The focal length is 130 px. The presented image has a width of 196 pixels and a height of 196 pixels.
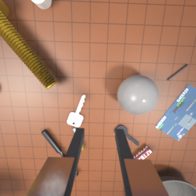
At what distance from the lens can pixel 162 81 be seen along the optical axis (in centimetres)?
19.8

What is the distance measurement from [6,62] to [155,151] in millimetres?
281

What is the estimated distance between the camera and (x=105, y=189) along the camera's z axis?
0.257m

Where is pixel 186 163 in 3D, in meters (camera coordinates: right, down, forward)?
(0.165, 0.121, 0.239)

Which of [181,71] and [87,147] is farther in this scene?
[87,147]

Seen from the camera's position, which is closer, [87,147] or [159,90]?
[159,90]

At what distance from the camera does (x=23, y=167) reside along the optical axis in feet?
0.799

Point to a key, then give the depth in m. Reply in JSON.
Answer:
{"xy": [76, 115], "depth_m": 0.211}

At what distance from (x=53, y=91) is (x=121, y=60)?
0.113 meters

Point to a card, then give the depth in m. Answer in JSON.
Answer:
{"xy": [184, 113], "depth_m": 0.211}

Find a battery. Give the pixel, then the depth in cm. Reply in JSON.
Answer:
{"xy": [143, 153], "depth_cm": 22.0}

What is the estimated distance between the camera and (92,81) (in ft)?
0.653

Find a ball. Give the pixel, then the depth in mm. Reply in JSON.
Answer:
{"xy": [138, 95], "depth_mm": 150}

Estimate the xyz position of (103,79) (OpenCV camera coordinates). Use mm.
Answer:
(8, -29, 198)

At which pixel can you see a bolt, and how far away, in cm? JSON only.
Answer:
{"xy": [10, 35], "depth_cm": 15.8}

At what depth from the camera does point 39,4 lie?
15.8 centimetres

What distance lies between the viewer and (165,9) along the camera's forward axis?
0.564 ft

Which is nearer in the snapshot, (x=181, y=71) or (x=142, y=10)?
(x=142, y=10)

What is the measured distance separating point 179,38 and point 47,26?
184 millimetres

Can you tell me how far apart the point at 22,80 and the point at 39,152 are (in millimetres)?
129

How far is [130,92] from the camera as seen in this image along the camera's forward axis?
0.505ft

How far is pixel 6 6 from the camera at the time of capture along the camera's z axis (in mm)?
159
